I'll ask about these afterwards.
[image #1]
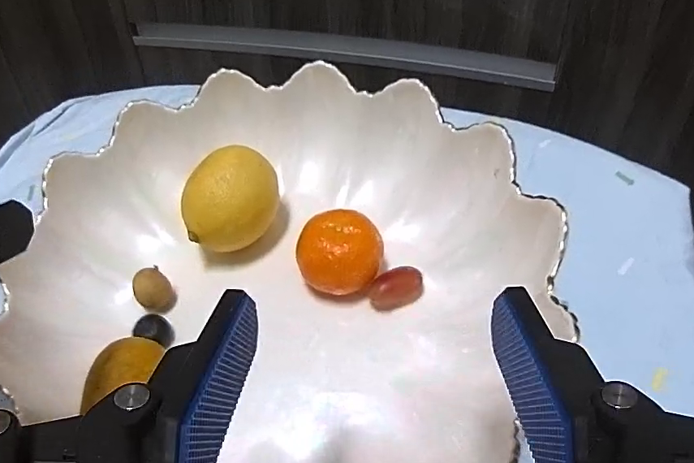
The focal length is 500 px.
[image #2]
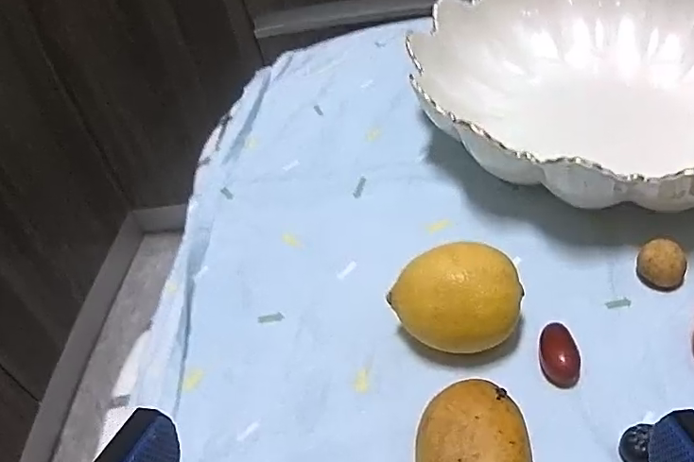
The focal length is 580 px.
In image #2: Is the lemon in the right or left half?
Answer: right
